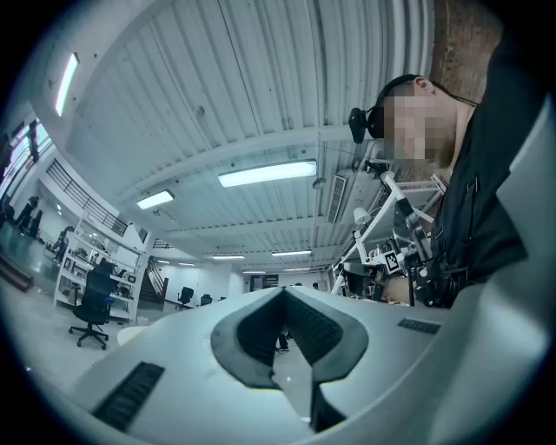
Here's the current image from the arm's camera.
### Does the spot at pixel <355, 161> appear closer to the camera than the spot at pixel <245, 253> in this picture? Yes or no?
yes

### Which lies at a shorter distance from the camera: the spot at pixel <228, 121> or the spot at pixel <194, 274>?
the spot at pixel <228, 121>

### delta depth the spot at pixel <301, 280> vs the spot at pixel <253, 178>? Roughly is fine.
3.8 meters

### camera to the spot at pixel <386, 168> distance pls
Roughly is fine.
1.3 meters

